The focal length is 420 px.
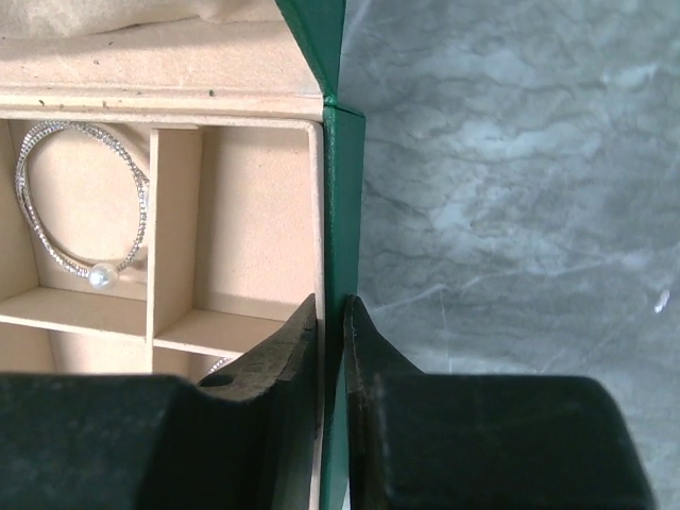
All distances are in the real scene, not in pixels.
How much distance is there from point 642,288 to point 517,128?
79mm

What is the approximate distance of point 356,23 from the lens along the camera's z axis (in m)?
0.151

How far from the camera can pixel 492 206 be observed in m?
0.161

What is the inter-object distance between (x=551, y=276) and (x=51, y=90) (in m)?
0.206

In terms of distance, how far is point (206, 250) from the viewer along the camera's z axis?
177 millimetres

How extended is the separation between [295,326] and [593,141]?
124 mm

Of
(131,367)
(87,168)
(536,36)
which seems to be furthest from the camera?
(131,367)

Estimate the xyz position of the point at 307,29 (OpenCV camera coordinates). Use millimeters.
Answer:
(-9, -51, 94)

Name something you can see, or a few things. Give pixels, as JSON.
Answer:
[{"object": "silvery wire bangle", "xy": [141, 202]}]

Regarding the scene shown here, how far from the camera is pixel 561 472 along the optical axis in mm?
29

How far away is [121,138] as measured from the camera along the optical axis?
0.561 feet

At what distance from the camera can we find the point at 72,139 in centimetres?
17.7

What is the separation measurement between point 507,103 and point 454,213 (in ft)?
0.144

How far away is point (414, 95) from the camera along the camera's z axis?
0.155 meters

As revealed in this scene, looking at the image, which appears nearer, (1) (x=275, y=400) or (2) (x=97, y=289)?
(1) (x=275, y=400)

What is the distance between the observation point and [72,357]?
20.6 cm

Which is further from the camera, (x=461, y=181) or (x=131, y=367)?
(x=131, y=367)

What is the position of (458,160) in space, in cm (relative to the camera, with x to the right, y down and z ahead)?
(4.2, -3.5, 15.8)
